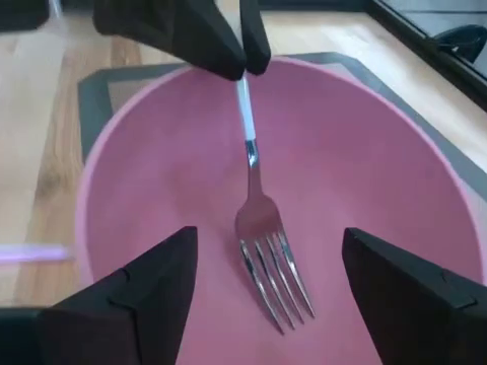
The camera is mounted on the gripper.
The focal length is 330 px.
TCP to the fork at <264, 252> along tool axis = 5.7 cm
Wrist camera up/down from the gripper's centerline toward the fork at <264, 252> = Down
